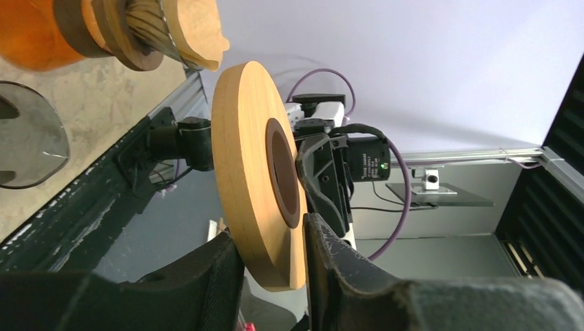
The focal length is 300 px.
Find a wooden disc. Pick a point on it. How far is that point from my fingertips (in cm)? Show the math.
Where the fingertips would meet: pixel (280, 218), depth ≈ 14.8 cm
Wooden disc: pixel (262, 194), depth ≈ 11.6 cm
Forward = object depth - fingertip depth = 11.6 - 14.8 = -3.2 cm
Right of the fingertips ≈ -0.5 cm
Down from the fingertips ≈ -1.5 cm
Distance = √(forward² + right² + down²) = √((-3.2)² + (-0.5)² + (-1.5)²) = 3.6 cm
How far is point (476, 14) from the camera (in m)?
0.638
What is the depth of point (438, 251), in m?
3.170
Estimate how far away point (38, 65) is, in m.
0.335
